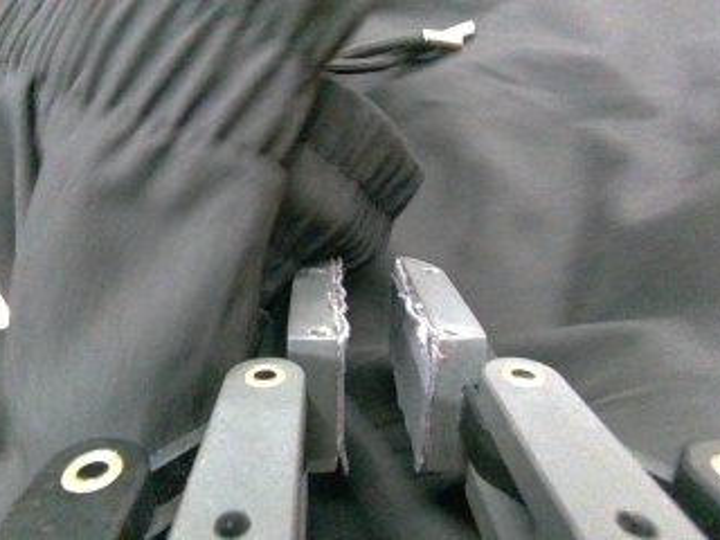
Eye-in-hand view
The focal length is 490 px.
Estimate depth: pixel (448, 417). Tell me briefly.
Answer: About 3.2 inches from the camera.
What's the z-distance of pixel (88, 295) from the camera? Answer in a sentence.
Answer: I'd say 3.4 inches.
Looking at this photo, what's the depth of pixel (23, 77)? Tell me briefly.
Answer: 4.4 inches or so.
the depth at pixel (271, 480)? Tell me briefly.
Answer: Close to 2.0 inches.
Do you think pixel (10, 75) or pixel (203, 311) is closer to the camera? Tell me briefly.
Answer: Pixel (203, 311), by the look of it.
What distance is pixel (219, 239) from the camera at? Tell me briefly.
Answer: 3.5 inches or so.
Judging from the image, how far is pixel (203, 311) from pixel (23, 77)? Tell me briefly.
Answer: Approximately 3.1 inches.
